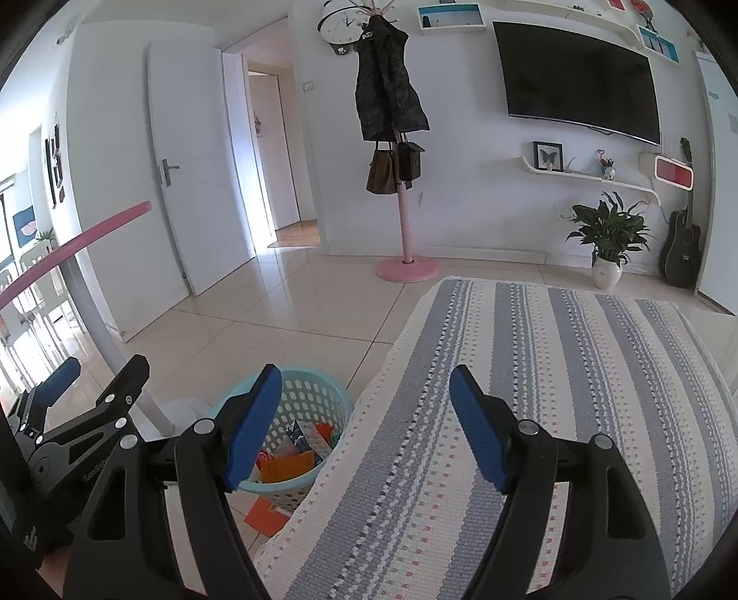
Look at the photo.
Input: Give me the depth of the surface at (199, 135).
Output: 1.612 m.
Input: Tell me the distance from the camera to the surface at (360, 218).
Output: 1.900 m.
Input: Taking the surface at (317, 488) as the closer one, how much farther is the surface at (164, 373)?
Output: 0.803 m.
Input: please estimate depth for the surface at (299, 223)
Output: 3.433 m.
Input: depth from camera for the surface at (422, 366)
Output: 0.411 m.
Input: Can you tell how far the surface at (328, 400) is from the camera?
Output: 0.525 m.
